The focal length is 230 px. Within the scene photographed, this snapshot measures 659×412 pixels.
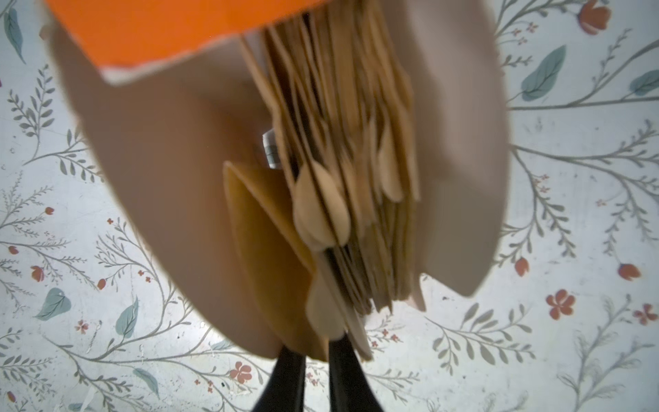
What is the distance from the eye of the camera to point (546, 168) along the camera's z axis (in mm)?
132

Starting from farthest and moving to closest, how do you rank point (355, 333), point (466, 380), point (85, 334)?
point (85, 334) > point (466, 380) > point (355, 333)

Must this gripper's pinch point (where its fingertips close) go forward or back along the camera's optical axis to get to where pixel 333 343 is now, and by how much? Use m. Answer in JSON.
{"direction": "back", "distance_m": 0.022}

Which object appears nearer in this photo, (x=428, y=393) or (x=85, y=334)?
(x=428, y=393)

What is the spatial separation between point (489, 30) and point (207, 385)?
278mm

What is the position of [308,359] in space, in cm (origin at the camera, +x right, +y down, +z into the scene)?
(-0.7, 10.2, 15.8)

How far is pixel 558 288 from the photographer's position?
0.138 meters

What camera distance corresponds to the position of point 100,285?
0.169 meters

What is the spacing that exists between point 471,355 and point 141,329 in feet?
0.745

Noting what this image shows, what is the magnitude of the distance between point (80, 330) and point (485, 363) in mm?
286

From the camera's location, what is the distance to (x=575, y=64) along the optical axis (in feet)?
0.413

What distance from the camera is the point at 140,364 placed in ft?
0.563

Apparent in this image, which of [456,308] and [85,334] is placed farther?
[85,334]

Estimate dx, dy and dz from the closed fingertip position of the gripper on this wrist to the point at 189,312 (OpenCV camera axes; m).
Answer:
(-0.090, 0.023, 0.069)

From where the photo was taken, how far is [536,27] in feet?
0.413

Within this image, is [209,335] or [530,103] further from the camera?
[209,335]

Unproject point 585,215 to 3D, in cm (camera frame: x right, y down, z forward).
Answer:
(15.4, 0.8, 13.2)

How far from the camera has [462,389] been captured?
5.87 inches

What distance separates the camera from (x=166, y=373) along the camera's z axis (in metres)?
0.170

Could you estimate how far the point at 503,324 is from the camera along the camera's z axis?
14.3cm

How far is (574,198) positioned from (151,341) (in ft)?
0.945

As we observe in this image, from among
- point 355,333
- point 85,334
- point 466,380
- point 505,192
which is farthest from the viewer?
point 85,334

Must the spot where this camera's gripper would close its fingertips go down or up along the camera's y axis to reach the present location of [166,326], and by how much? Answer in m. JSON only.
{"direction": "down", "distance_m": 0.034}

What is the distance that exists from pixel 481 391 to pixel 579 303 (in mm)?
78

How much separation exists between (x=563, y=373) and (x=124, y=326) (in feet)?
0.969

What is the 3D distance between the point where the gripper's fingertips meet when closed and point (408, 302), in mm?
79

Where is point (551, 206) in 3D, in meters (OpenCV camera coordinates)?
(0.136, 0.003, 0.134)
